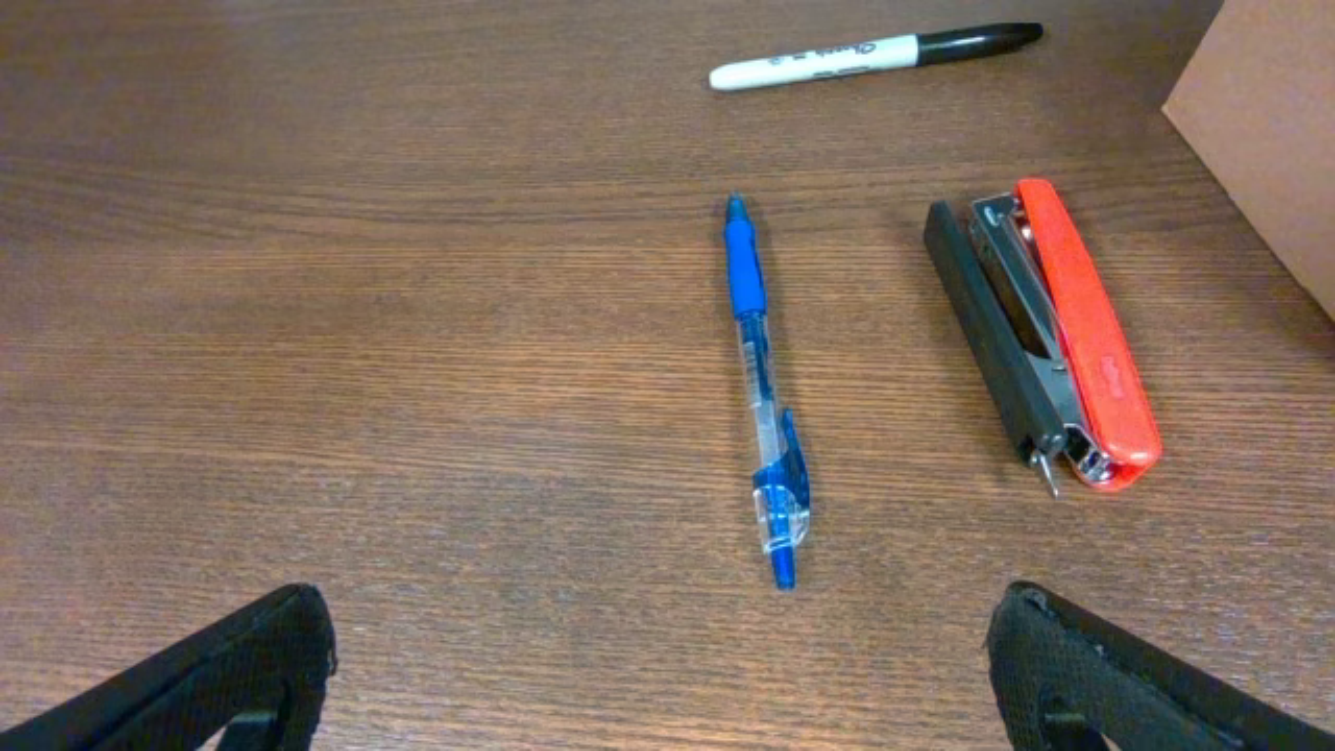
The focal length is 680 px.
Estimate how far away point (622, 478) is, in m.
0.212
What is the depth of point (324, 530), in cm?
21.8
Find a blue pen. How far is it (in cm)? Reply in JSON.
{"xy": [781, 491], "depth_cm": 19.3}
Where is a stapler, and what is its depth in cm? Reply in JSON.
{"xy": [1016, 272], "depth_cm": 20.7}
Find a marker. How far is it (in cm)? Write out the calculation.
Position in the image: (910, 51)
Opposite edges: (709, 78), (1042, 33)
Size in pixels = √((1042 − 709)² + (78 − 33)²) = 336 px
Actual size ≈ 13.8 cm
Depth = focal length × actual size / size in pixels = 680 × 13.8 / 336 = 27.9 cm
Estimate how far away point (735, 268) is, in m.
0.233
